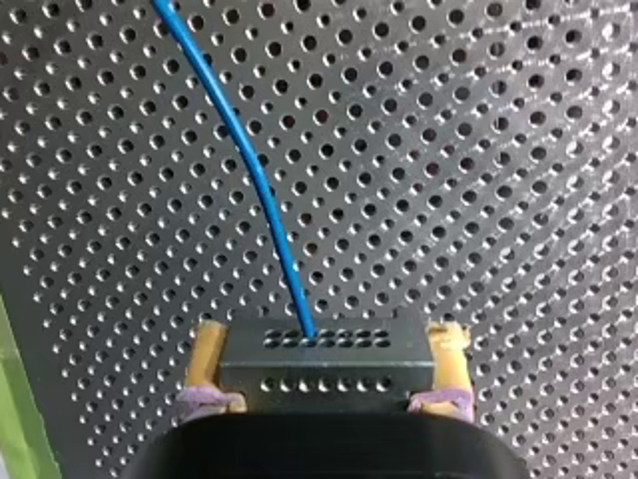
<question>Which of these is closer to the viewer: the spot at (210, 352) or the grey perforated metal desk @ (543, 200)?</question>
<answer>The spot at (210, 352)</answer>
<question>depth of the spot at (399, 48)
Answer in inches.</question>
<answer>About 13.2in</answer>
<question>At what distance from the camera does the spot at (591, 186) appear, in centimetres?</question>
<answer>About 35.2cm</answer>
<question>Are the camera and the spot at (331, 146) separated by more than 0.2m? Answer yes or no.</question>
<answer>Yes</answer>
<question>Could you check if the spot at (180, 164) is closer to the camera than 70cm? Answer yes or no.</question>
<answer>Yes</answer>
